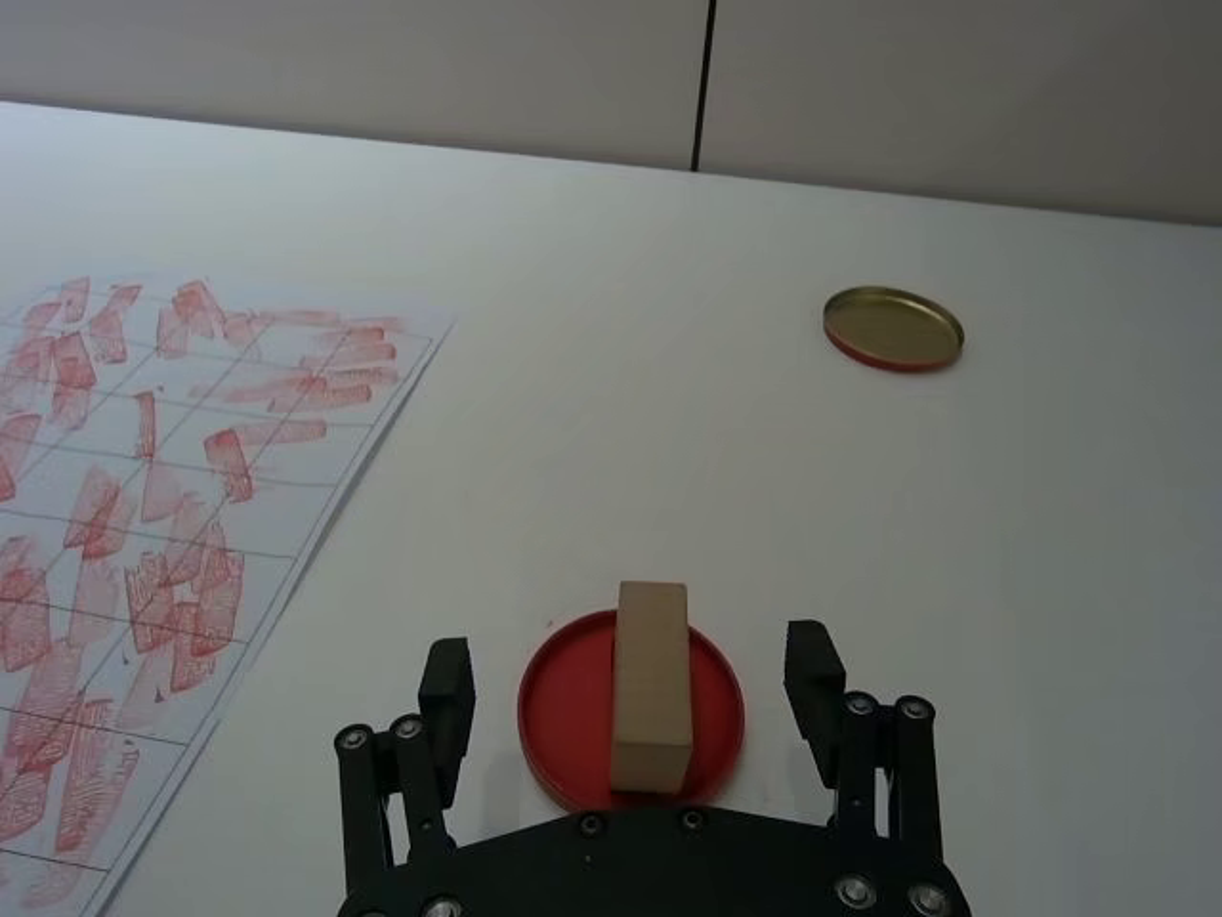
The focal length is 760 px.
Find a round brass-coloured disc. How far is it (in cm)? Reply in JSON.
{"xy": [892, 329], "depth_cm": 35.4}
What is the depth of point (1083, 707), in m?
0.22
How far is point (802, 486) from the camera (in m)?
0.28
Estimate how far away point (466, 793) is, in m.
0.20
